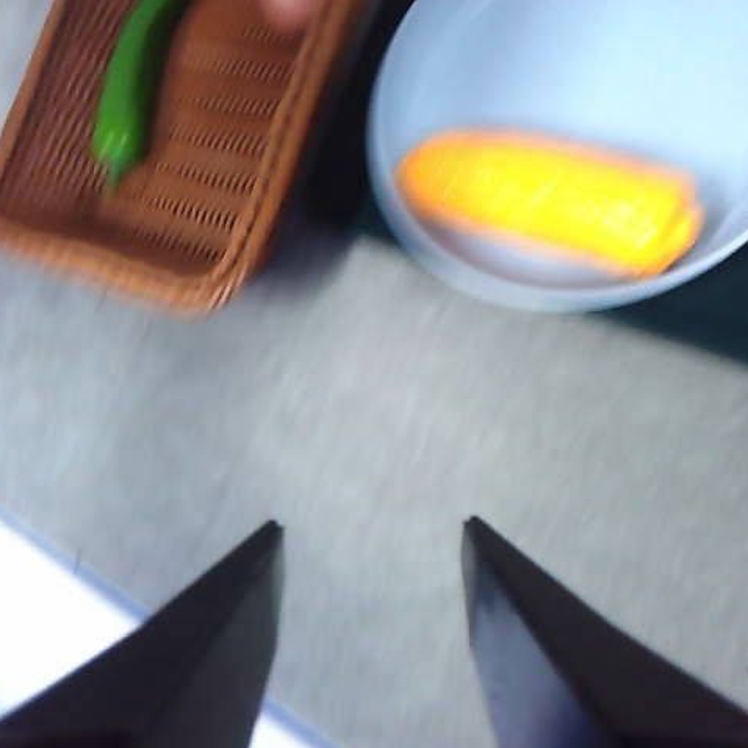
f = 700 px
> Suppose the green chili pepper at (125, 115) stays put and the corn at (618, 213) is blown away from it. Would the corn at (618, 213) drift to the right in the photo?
Yes
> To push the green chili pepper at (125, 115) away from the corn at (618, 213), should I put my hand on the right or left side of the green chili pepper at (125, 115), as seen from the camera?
Right
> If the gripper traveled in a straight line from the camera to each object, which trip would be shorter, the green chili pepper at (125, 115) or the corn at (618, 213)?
The corn
